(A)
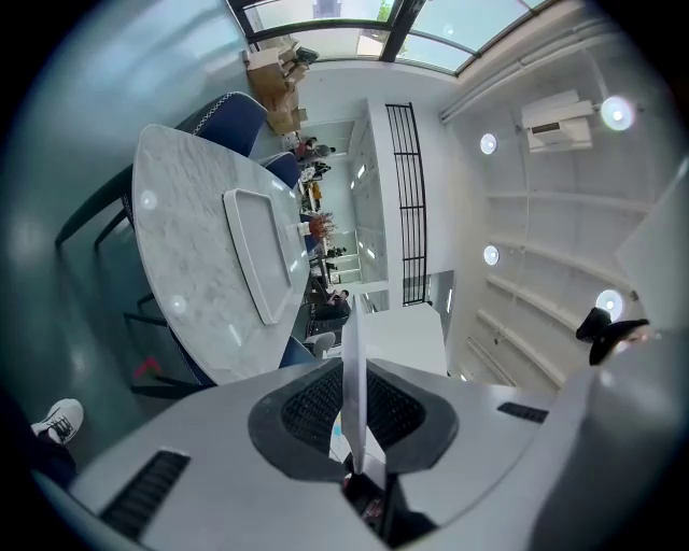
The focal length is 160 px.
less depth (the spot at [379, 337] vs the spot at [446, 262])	the spot at [379, 337]
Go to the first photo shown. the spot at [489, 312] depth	4.30 m
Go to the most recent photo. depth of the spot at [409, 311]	3.95 m
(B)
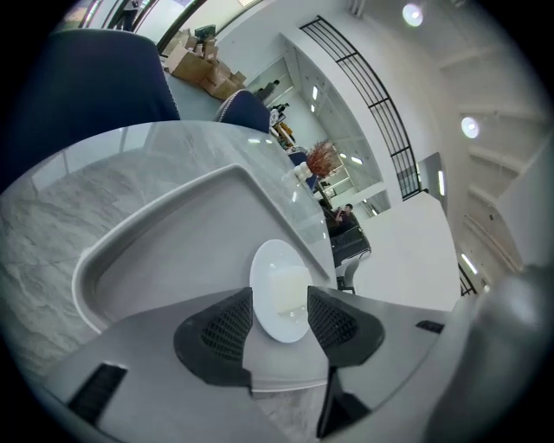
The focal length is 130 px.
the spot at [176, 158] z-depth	0.14 m
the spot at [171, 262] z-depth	0.09 m
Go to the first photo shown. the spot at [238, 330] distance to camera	0.31 m
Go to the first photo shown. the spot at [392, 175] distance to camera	3.71 m
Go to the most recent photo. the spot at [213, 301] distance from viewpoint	0.06 m
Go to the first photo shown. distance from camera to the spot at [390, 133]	3.33 m
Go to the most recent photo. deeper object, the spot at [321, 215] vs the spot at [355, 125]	the spot at [355, 125]
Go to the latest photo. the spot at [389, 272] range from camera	2.02 m
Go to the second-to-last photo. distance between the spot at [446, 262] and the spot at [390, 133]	4.00 m
